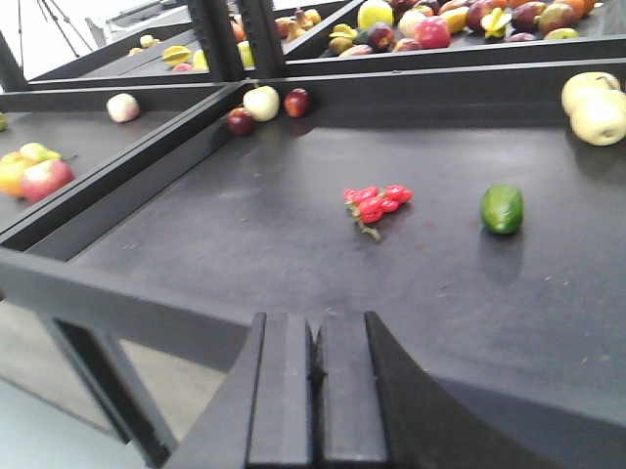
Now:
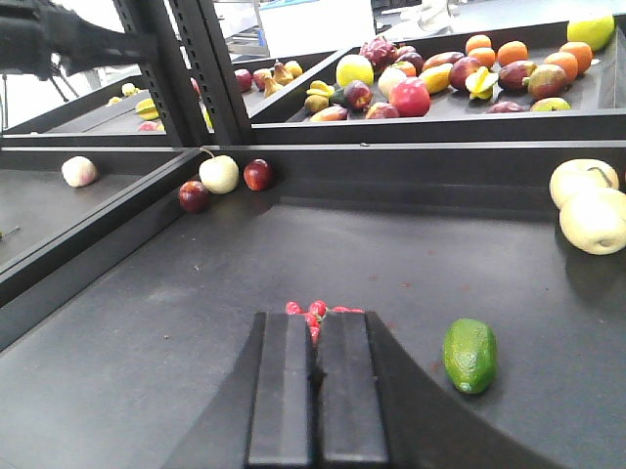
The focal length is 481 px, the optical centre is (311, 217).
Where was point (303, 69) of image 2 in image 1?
[322, 17]
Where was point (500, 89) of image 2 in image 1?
[512, 29]
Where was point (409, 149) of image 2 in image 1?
[437, 73]
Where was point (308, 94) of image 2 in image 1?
[332, 37]
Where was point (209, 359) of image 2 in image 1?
[284, 231]
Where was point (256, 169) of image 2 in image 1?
[297, 97]
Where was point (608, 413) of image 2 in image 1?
[610, 241]
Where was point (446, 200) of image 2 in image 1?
[470, 116]
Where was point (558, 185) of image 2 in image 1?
[570, 91]
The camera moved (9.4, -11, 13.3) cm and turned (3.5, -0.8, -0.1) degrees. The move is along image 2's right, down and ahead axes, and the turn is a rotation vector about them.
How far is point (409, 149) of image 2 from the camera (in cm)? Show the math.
In image 1: (437, 73)
Lens distortion: small
Without the rotation = (437, 73) rotated by (-3.5, 0.8, 0.1) degrees = (442, 104)
Disparity in y = 104 − 149 = -45 px
Pixels from centre = 104 − 217 = -113 px
Depth = (focal length × move down − pixels from centre × move ahead) / disparity = (481 × (-11) − (-113) × 13.3) / (-45) = (-5291 − (-1502.9)) / (-45) = -3788.1 / (-45) = 84.2 cm
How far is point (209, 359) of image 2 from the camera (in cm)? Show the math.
In image 1: (284, 231)
Lens distortion: small
Without the rotation = (284, 231) rotated by (-3.5, 0.8, 0.1) degrees = (291, 260)
Disparity in y = 260 − 359 = -99 px
Pixels from centre = 260 − 217 = 43 px
Depth = (focal length × move down − pixels from centre × move ahead) / disparity = (481 × (-11) − 43 × 13.3) / (-99) = (-5291 − 571.9) / (-99) = -5862.9 / (-99) = 59.2 cm
